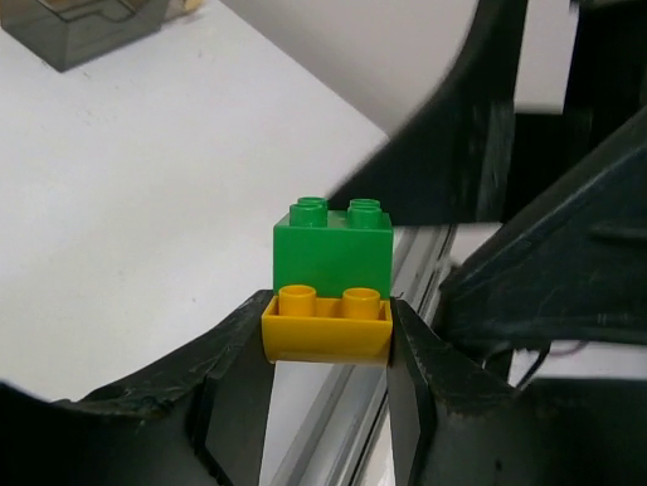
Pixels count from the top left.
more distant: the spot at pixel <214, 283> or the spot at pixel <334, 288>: the spot at pixel <214, 283>
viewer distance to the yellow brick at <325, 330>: 12cm
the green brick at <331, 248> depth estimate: 13cm
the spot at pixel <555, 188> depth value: 10cm
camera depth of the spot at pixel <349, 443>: 43cm
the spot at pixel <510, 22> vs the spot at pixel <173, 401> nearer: the spot at pixel <173, 401>
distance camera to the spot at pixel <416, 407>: 8cm
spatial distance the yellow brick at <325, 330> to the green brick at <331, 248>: 2cm
